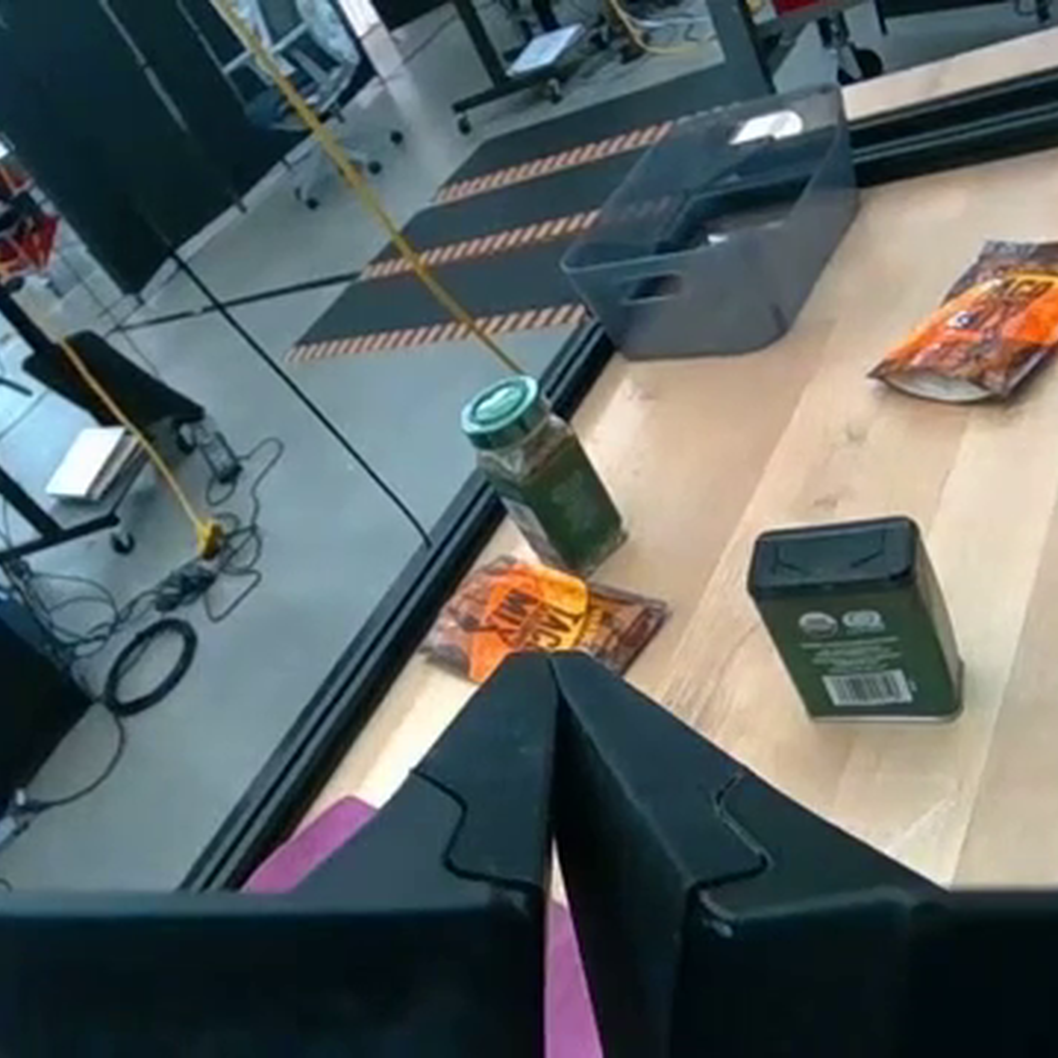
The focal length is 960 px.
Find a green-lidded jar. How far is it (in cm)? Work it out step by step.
Position in the image: (533, 456)
Opposite edges: (488, 388), (598, 565)
Apparent span = √((598 - 488)² + (565 - 388)²) = 208 px
Actual span ≈ 11.5 cm
Depth = focal length · actual span / apparent span = 960 · 11.5 / 208 = 53.1 cm
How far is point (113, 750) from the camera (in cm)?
231.2
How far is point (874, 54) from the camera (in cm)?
274.2
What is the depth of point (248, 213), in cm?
582.1
